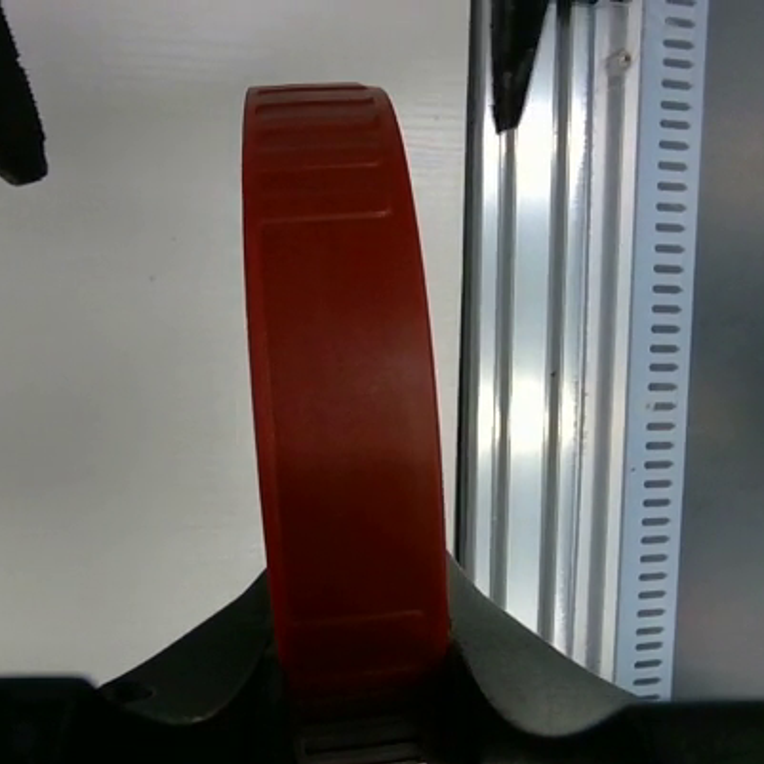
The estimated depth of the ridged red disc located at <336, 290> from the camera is 0.084 metres.
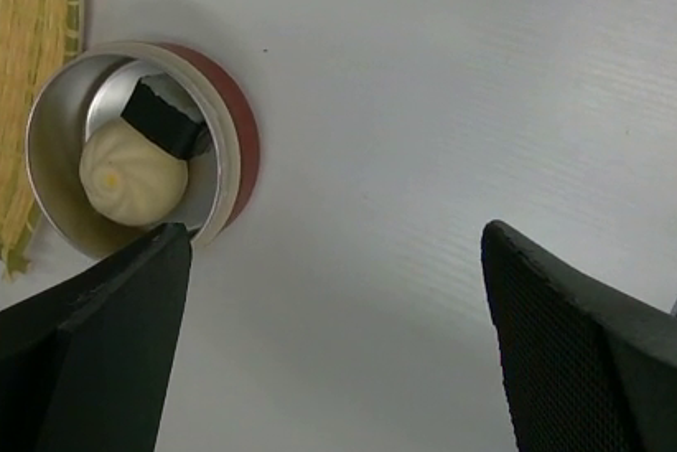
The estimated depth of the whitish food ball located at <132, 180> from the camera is 0.328 metres.
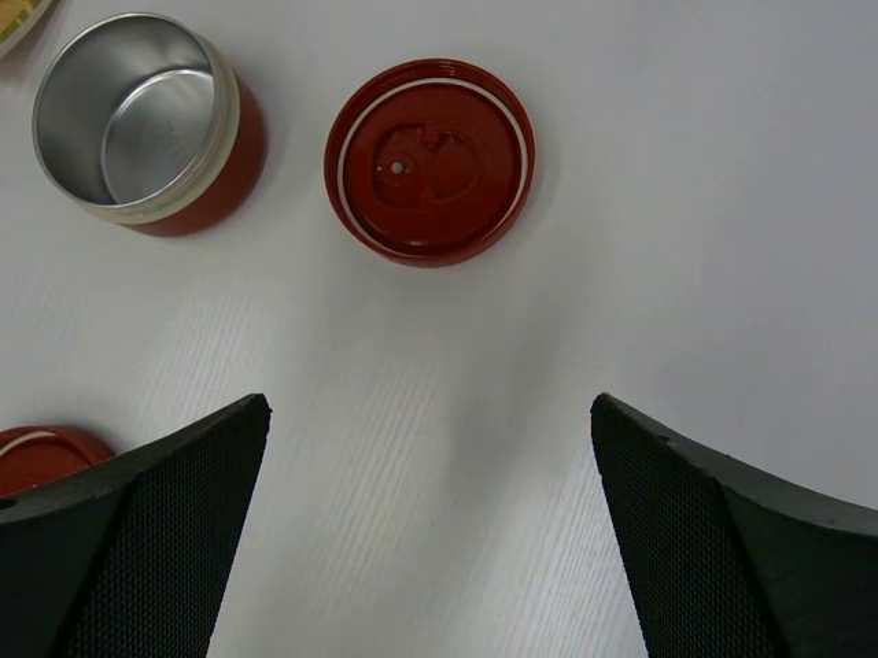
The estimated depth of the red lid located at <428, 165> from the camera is 0.306 metres.
